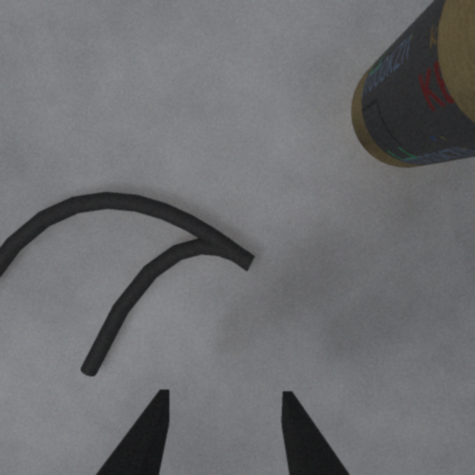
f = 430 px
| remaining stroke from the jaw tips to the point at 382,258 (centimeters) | 2.7 |
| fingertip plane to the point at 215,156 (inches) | 1.2 |
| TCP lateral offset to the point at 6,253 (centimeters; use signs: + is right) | -8.5 |
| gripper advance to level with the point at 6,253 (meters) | 0.025 |
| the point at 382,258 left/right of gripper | right |
